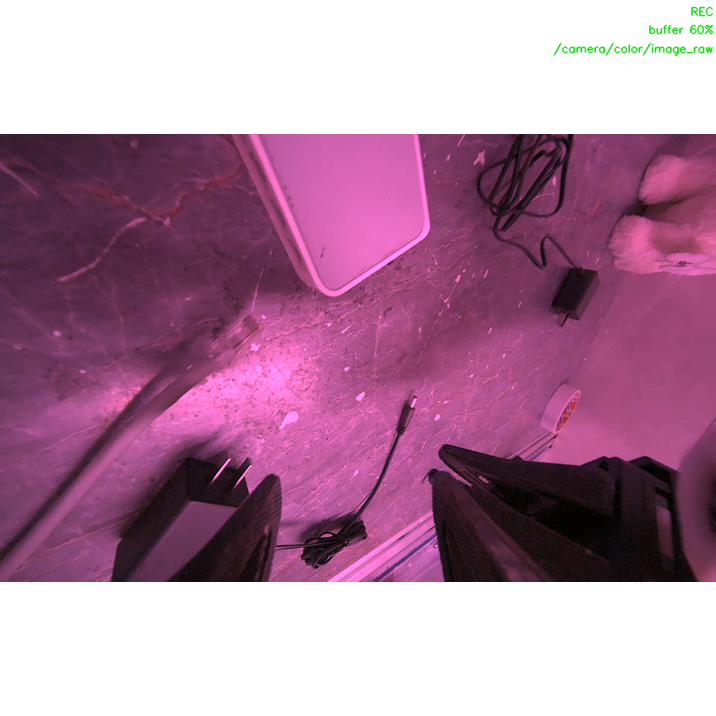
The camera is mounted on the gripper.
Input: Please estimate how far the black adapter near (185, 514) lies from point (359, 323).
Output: About 0.122 metres.
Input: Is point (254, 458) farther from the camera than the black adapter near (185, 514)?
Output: Yep
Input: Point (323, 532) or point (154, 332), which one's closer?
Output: Point (154, 332) is nearer the lens.
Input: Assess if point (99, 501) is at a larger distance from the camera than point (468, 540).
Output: Yep
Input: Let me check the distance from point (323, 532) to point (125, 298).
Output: roughly 0.215 metres
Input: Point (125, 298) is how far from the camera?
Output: The depth is 0.093 metres.
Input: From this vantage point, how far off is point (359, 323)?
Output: Roughly 0.157 metres.
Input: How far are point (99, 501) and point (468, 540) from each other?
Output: 0.153 metres or so.
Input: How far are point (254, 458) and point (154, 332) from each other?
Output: ~0.086 metres
